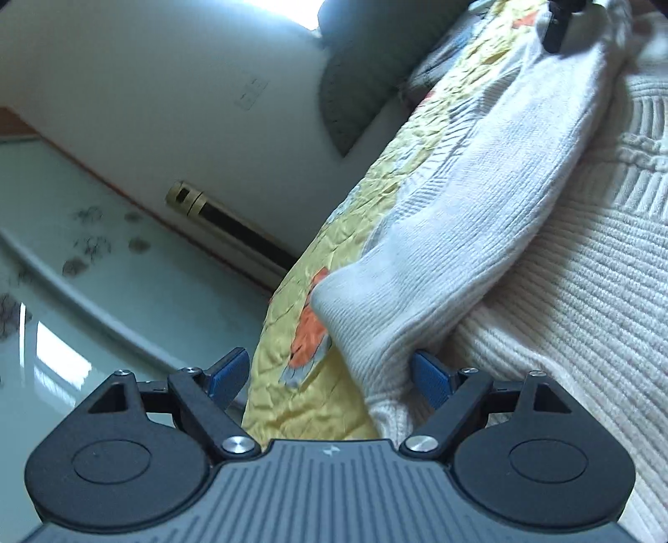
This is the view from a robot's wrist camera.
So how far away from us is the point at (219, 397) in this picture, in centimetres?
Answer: 10.7 cm.
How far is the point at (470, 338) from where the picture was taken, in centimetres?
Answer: 13.4 cm.
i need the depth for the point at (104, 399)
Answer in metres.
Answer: 0.070 m.
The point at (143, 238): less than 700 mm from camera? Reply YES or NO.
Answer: NO.
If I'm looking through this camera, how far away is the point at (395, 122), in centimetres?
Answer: 130.6 cm.
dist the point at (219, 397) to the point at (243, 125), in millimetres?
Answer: 1437 mm.
